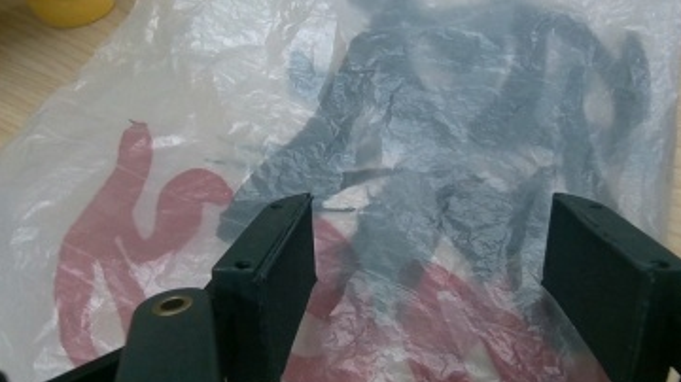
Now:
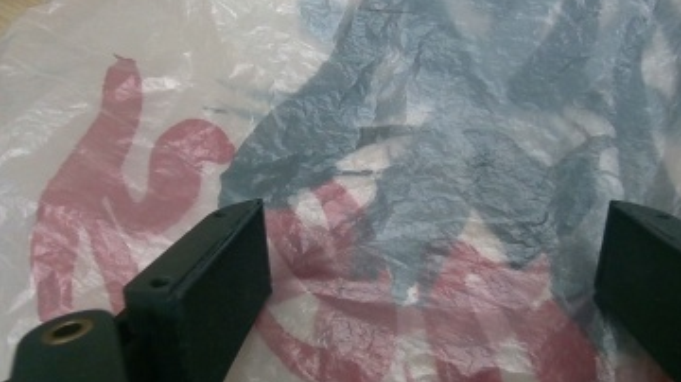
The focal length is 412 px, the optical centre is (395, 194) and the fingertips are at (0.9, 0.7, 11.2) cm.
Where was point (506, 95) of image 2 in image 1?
[466, 135]
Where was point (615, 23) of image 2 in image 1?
[560, 68]
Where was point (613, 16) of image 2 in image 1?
[558, 62]
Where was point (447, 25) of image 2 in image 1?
[413, 80]
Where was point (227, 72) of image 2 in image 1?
[226, 129]
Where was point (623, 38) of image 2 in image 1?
[567, 80]
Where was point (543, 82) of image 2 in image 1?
[499, 121]
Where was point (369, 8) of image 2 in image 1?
[347, 70]
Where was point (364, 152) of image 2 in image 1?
[346, 192]
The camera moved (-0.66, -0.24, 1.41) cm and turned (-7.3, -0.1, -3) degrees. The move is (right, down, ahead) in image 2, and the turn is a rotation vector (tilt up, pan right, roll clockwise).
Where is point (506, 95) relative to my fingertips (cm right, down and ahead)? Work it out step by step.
Same point in image 1: (466, 135)
Lens distortion: small
Without the rotation = (466, 135) rotated by (7.3, 0.1, 3) degrees = (473, 84)
Disparity in x = 473 − 506 = -33 px
Pixels from centre = 473 − 395 = 78 px
Depth = (focal length × move right − pixels from centre × move ahead) / disparity = (412 × (-0.66) − 78 × 1.41) / (-33) = (-271.92 − 109.98) / (-33) = -381.9 / (-33) = 11.6 cm
Right of the camera = (x − centre x) × depth / focal length = (506 − 395) × 11.6 / 412 = 3.1 cm
Down from the camera = (y − centre y) × depth / focal length = (95 − 194) × 11.6 / 412 = -2.8 cm
From the fingertips = (right, down, depth) − fingertips = (3.1, -2.8, 11.6) − (0.9, 0.7, 11.2) = (2.2, -3.5, 0.4) cm
Is that point where the fingertips would close? no
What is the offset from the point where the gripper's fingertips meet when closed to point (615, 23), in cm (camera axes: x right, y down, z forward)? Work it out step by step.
Same point in image 1: (560, 68)
Lens distortion: small
Without the rotation = (560, 68) rotated by (7.3, 0.1, 3) degrees = (577, 17)
Disparity in x = 577 − 615 = -38 px
Pixels from centre = 577 − 395 = 182 px
Depth = (focal length × move right − pixels from centre × move ahead) / disparity = (412 × (-0.66) − 182 × 1.41) / (-38) = (-271.92 − 256.62) / (-38) = -528.54 / (-38) = 13.9 cm
Right of the camera = (x − centre x) × depth / focal length = (615 − 395) × 13.9 / 412 = 7.4 cm
Down from the camera = (y − centre y) × depth / focal length = (23 − 194) × 13.9 / 412 = -5.8 cm
From the fingertips = (right, down, depth) − fingertips = (7.4, -5.8, 13.9) − (0.9, 0.7, 11.2) = (6.5, -6.5, 2.7) cm
Is that point where the fingertips would close? no
